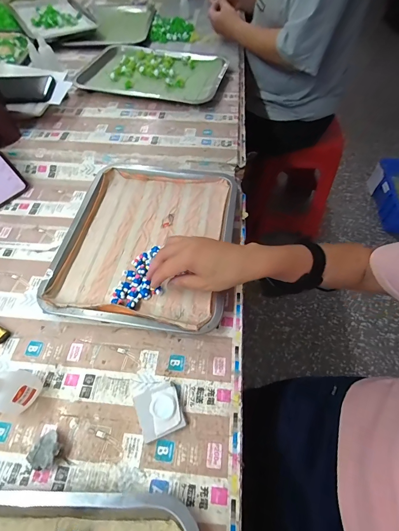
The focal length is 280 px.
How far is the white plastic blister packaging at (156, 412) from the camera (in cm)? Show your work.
Endpoints: (151, 386), (165, 436)
True size ≈ 6.1 cm
Apparent size = √((165 - 151)² + (436 - 386)²) = 52 px
Depth = focal length · true size / apparent size = 280 · 6.1 / 52 = 32.8 cm
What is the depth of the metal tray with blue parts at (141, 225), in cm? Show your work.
Endpoints: (38, 298), (224, 298)
True size ≈ 30.4 cm
Apparent size = 224 - 38 = 186 px
Depth = focal length · true size / apparent size = 280 · 30.4 / 186 = 45.8 cm
